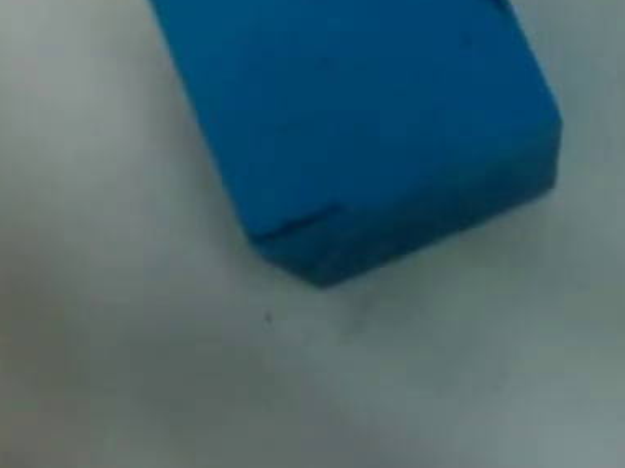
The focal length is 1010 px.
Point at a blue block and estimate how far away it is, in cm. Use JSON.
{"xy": [372, 100], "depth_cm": 16.1}
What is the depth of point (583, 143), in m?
0.206
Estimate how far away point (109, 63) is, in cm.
21.9
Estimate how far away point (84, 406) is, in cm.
20.6
